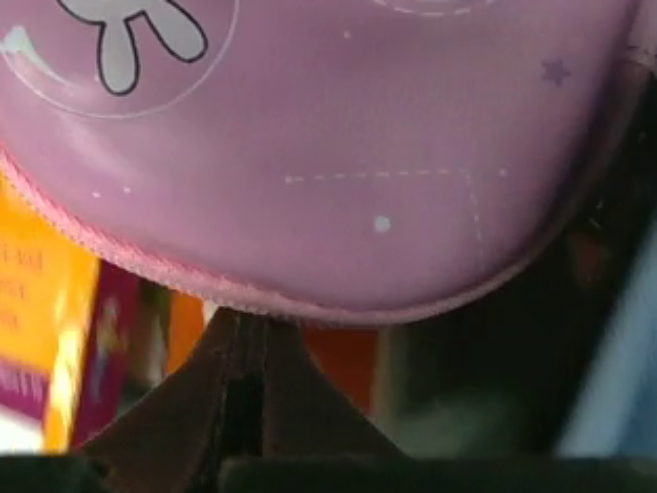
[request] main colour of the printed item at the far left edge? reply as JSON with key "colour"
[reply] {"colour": "orange"}
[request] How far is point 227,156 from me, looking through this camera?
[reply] Its depth is about 4.3 inches.
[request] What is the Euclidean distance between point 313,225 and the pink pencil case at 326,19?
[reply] I'd say 1.1 inches.
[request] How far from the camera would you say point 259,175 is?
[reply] The depth is 4.3 inches.
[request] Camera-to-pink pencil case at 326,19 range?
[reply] It's about 4.3 inches away.
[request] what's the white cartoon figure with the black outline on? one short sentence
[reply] It's printed on the shiny pinkish-purple case.
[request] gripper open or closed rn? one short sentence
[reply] The jaws look closed or nearly closed.
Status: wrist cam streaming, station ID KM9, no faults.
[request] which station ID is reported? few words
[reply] Station KM9
